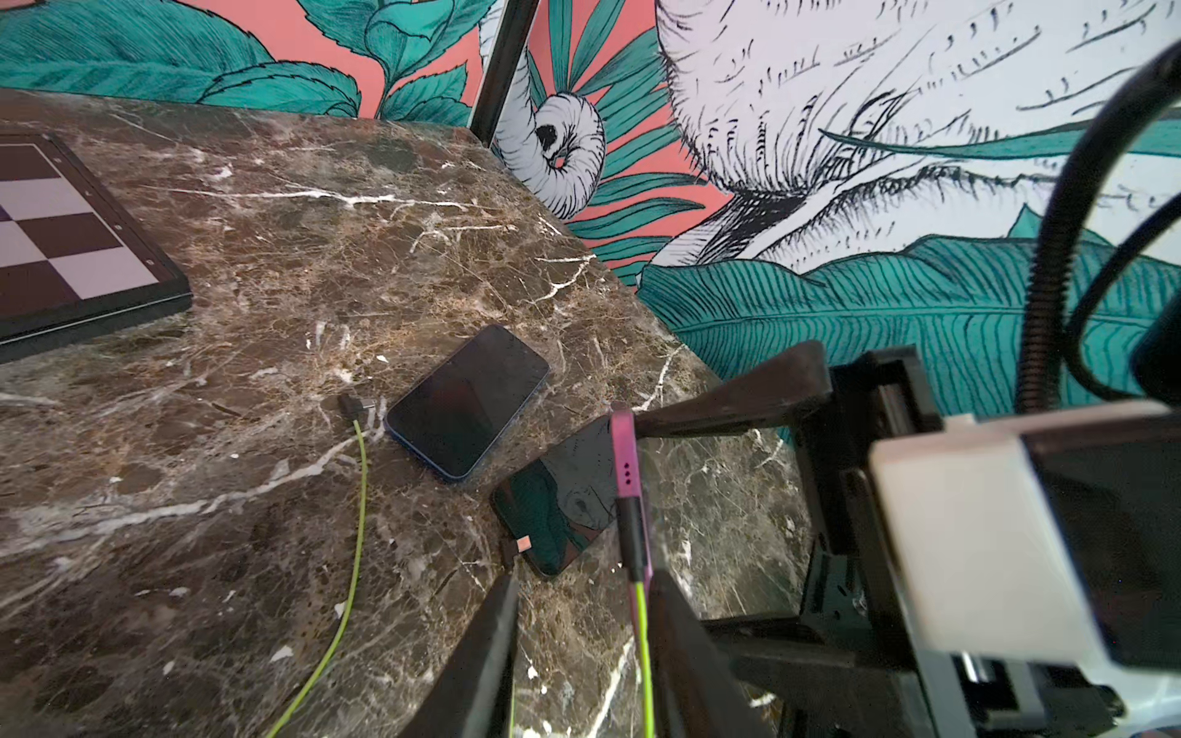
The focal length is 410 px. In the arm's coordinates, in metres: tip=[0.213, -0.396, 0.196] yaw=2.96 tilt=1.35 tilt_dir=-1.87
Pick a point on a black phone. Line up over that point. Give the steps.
Black phone: at (457, 411)
Going straight down, the gripper lands at: (404, 735)
Gap right in the image ~ -0.019 m, ignoring height (the point only appears right of the landing spot because of the viewpoint)
Gap up in the image ~ 0.176 m
Image right, in the arm's axes = (cos(yaw), sin(yaw)) = (cos(2.96), sin(2.96)) = (-0.984, 0.181)
Image up, in the arm's axes = (-sin(yaw), cos(yaw)) = (-0.181, -0.984)
Move = gap right * image right + gap up * image up = -0.019 * (-0.984, 0.181) + 0.176 * (-0.181, -0.984) = (-0.013, -0.177) m
Target = tip + move = (0.213, -0.396) + (-0.013, -0.177) = (0.200, -0.573) m
Length of the move = sqrt((-0.013)**2 + (-0.177)**2) = 0.177 m
Lined up already (within 0.02 m)? 0.177 >= 0.02, so no
